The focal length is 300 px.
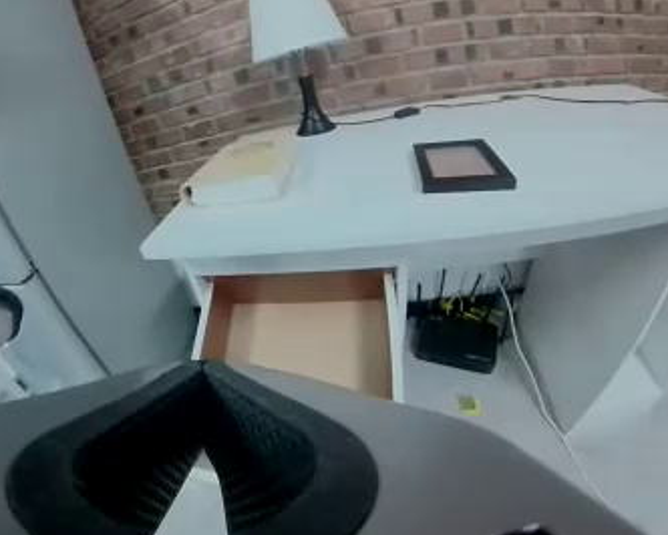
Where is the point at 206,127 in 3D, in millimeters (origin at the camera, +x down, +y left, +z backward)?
(-420, 363, -790)

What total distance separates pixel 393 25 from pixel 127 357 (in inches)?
46.39

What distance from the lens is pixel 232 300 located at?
56.5cm

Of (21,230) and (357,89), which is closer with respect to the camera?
(21,230)

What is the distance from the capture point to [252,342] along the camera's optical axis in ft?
1.777

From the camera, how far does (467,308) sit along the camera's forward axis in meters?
1.156

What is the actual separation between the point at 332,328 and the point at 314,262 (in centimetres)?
16.6

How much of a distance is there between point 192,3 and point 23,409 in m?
0.943

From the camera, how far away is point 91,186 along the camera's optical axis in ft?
1.981

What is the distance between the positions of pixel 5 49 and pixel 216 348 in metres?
0.786

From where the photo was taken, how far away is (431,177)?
1.281 feet

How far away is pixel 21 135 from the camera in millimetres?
365

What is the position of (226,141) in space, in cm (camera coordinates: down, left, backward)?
(-37.8, 30.7, -82.3)

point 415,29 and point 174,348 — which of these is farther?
point 174,348

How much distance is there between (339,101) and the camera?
78.0 centimetres

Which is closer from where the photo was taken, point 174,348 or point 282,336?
point 282,336

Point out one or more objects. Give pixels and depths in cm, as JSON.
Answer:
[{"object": "open drawer", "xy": [308, 326], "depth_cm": 55.1}]

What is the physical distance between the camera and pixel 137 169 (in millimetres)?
855
